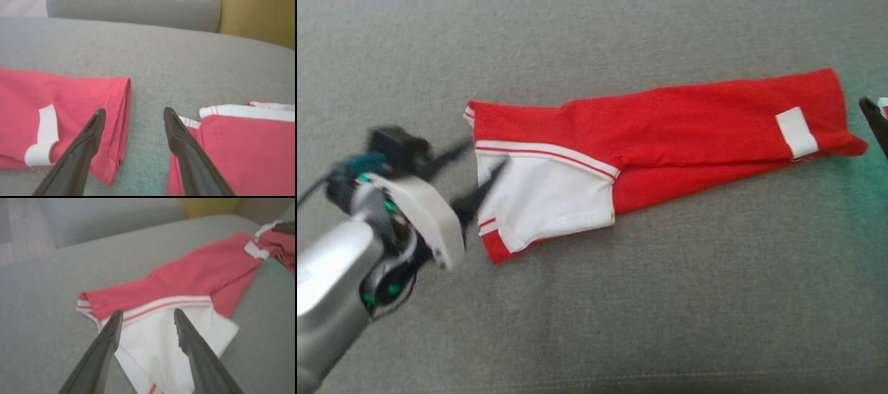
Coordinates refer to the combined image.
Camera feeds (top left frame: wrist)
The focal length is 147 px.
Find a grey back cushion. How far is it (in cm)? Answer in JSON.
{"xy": [133, 0], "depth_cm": 40.8}
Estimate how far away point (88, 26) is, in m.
0.281
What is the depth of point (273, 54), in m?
0.255
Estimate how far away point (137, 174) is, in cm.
14.5
